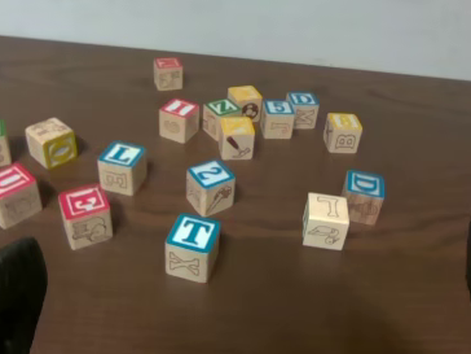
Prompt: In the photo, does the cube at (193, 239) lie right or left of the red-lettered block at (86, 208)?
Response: right

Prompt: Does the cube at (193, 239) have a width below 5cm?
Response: yes

